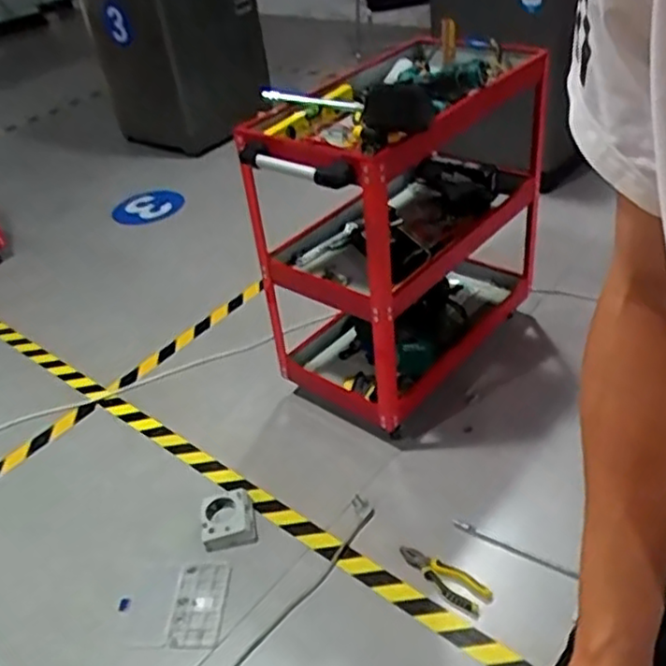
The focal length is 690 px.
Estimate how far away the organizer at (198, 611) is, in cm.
135.8
